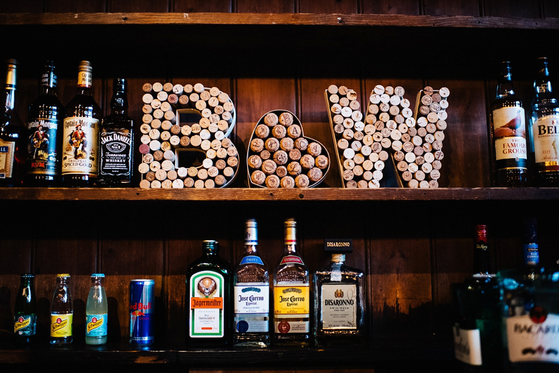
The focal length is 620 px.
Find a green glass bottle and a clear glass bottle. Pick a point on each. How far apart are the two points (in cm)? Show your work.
Green glass bottle: at (208, 299), depth: about 129.6 cm
Clear glass bottle: at (251, 295), depth: about 130.0 cm
Difference in the image plane: about 9.1 cm
Depth difference = 130.0 - 129.6 = 0.4 cm
Total distance = sqrt(difference in the image plane^2 + depth difference^2) = sqrt(9.1^2 + 0.4^2) = 9.1 cm
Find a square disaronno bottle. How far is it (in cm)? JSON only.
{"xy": [339, 299], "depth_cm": 132.7}
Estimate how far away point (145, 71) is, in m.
1.505
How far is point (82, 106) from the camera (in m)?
1.394
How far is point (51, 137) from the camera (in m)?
1.344
